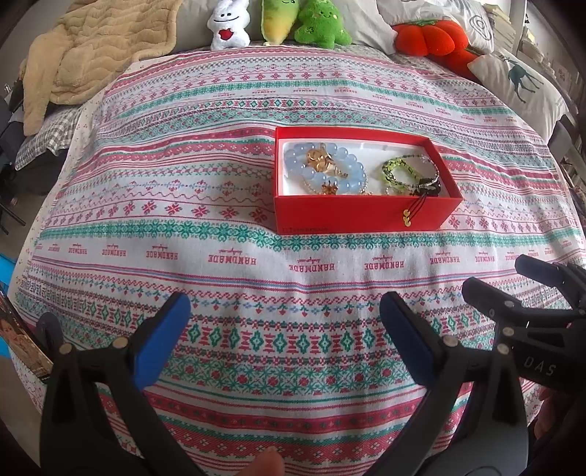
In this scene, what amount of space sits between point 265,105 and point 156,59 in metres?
0.402

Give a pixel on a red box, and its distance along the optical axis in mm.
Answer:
(363, 216), 190 mm

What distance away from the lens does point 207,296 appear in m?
0.182

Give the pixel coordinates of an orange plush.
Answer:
[428, 36]

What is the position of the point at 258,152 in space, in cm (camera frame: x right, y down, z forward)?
(-3.1, -9.7, 26.3)

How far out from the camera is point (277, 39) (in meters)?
0.462

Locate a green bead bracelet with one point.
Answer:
(402, 171)

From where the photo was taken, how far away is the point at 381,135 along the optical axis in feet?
0.707

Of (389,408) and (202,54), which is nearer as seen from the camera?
(389,408)

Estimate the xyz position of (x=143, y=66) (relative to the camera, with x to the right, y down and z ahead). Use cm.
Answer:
(-36.2, -42.6, 38.0)

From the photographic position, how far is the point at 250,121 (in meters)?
0.275

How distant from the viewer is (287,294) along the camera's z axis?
0.183 metres

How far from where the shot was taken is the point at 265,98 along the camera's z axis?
0.307m

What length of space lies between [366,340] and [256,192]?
176 mm

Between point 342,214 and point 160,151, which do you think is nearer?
point 342,214

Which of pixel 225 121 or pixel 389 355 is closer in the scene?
pixel 389 355

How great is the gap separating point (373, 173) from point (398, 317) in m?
0.165

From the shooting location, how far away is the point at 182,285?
184mm

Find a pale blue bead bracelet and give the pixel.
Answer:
[322, 171]

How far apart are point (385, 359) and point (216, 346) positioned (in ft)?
0.447

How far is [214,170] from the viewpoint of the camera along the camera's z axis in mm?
239

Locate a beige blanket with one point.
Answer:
(84, 47)
